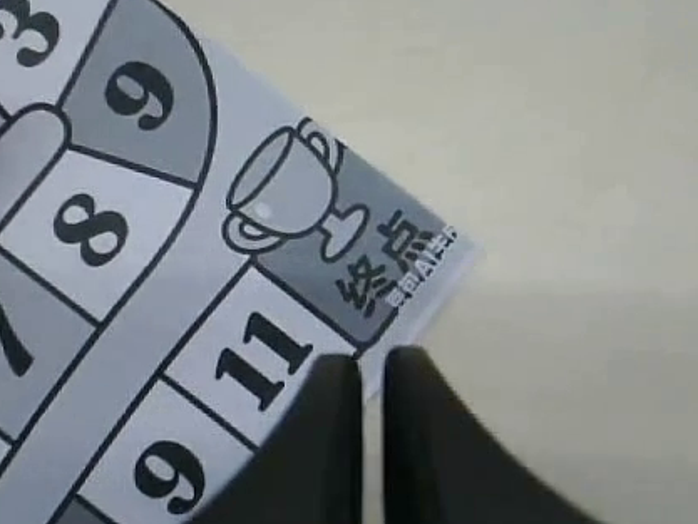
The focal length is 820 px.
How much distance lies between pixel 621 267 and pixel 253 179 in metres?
0.120

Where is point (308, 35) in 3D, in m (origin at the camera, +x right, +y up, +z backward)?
(-0.013, 0.073, -0.262)

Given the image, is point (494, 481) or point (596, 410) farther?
point (596, 410)

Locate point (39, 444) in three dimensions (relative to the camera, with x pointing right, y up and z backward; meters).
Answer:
(-0.099, -0.058, -0.267)

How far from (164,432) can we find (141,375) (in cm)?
2.0

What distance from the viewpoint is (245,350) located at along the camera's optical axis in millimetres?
265

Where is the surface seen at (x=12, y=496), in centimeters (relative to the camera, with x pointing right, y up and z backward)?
(-10.7, -7.4, -26.7)

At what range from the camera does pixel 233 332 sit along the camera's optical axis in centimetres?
26.5

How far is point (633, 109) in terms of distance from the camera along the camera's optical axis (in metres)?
0.261

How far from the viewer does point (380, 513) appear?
0.876ft

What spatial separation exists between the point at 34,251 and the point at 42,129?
0.039 meters

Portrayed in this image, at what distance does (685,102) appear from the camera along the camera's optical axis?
0.855ft

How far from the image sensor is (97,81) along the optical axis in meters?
0.263

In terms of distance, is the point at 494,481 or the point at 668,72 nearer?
the point at 494,481

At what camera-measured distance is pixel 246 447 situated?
0.870ft

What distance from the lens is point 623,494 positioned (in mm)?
263

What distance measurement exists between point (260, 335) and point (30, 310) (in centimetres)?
7.4

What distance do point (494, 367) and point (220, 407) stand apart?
0.088m

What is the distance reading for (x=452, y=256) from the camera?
0.263 m

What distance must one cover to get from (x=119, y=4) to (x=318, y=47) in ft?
0.216

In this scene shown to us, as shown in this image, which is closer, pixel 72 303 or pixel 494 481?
pixel 494 481
